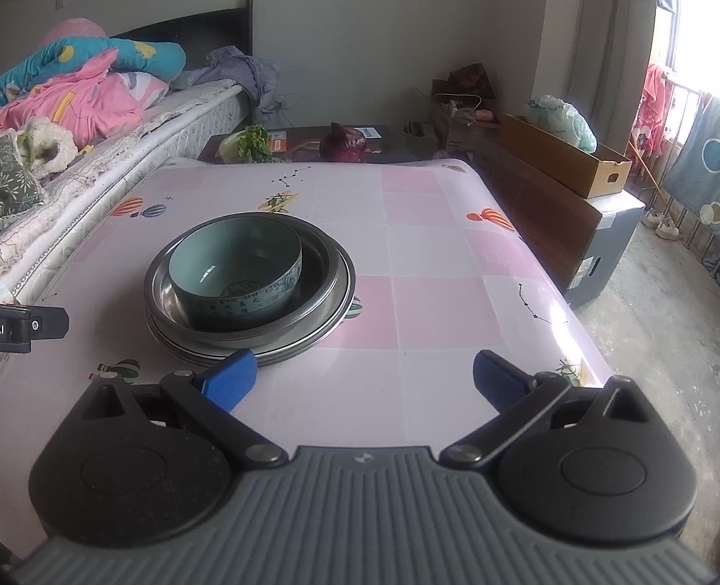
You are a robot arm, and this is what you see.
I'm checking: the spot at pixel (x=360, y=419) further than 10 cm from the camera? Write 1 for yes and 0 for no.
1

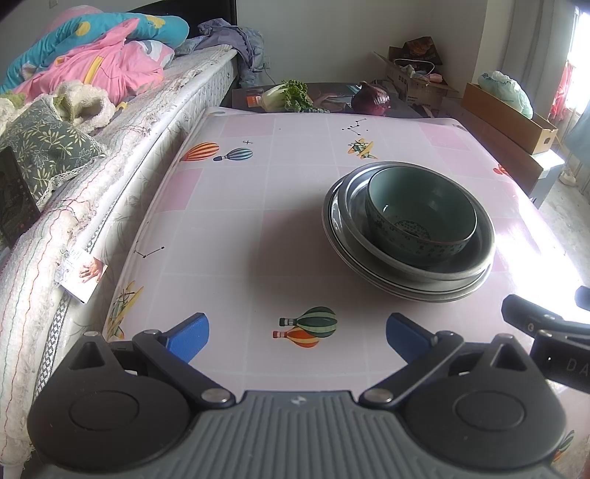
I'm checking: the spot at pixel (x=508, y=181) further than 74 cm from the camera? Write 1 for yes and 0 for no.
0

